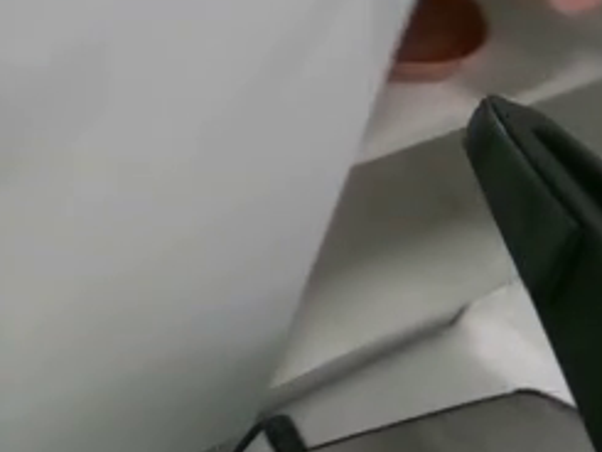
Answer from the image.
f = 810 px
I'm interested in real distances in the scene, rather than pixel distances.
If I drew a straight line from pixel (92,391) to pixel (512,357), how long would it be? Tell me briefly.
Answer:
roughly 496 millimetres
Checking: how far is pixel (62,62) from pixel (207,207)? Tell me briefly.
Answer:
Roughly 150 millimetres in a straight line.
How long would a straight line from pixel (404,244) to pixel (473,286) be? Tell me briefly.
Answer:
73 millimetres
For this photo, is pixel (404,244) or pixel (20,342) closer to the camera? Tell me briefly.
Answer:
Pixel (20,342), it seems.
For this image, is the camera closer to pixel (62,62) or not, when compared with pixel (512,357)? True or false?
Answer:
true
